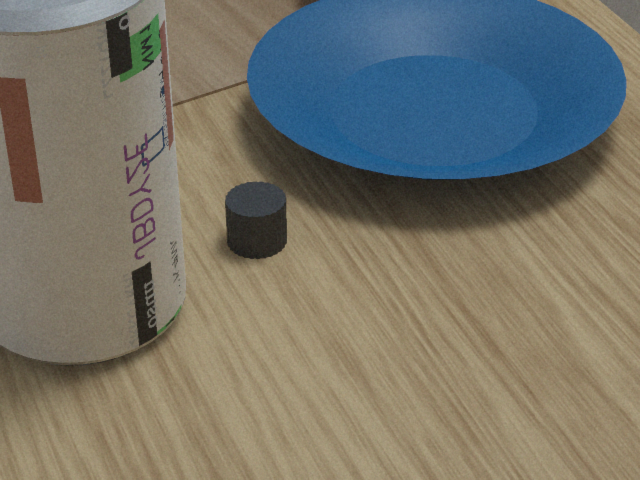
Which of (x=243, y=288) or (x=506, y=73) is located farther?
(x=506, y=73)

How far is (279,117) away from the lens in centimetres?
53.0

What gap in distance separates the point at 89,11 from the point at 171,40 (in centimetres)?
22.7

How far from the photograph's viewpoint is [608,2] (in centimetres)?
125.0

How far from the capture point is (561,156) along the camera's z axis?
0.51m

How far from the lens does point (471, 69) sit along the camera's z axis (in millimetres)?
585

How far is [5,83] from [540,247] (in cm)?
19.7

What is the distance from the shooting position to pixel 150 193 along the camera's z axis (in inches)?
16.83

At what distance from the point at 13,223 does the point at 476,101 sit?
213mm

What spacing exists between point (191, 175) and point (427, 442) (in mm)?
155

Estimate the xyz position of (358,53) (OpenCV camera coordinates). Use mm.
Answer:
(15, -74, 588)

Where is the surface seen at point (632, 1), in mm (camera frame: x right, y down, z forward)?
(255, -195, 1215)

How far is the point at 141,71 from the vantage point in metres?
0.40

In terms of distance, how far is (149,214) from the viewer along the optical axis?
0.43 m

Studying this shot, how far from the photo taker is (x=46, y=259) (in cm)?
42.4

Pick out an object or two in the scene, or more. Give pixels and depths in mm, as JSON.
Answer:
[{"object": "cap", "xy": [256, 220], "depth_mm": 486}]

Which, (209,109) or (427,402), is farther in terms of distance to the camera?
(209,109)

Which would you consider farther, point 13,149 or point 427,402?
point 427,402
